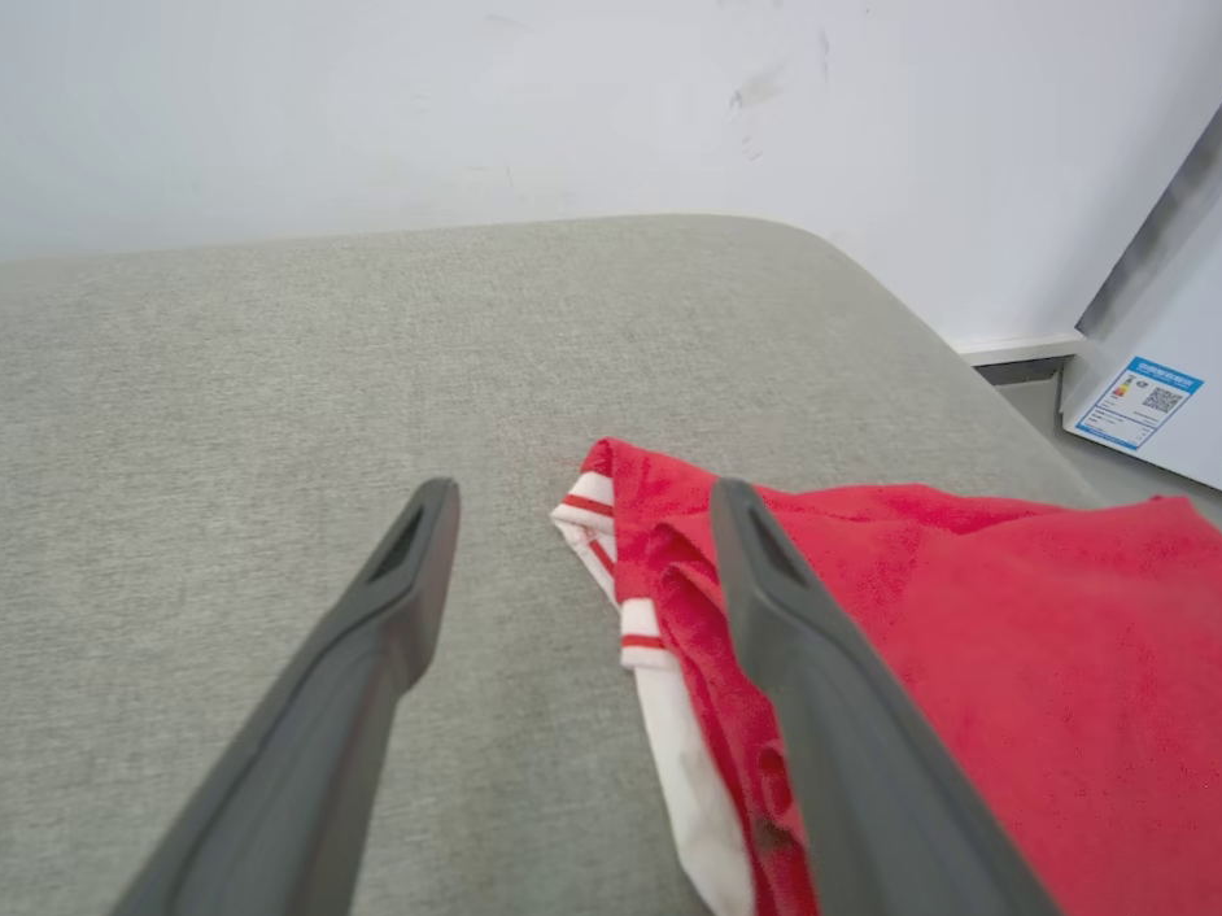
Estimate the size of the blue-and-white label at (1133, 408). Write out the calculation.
Actual size ≈ 10.3 cm
Opposite edges: (1104, 439), (1170, 369)
Size in the image = √((1170 - 1104)² + (439 - 369)²) = 96 px
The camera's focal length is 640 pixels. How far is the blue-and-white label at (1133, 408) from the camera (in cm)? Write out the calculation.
Distance = focal length × actual size / size in the image = 640 × 10.3 / 96 = 68.7 cm
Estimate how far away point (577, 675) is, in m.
0.17
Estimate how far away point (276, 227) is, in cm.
50.2
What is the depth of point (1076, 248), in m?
0.69
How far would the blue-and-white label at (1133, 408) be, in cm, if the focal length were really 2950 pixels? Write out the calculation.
Distance = focal length × actual size / size in the image = 2950 × 10.3 / 96 = 316.5 cm
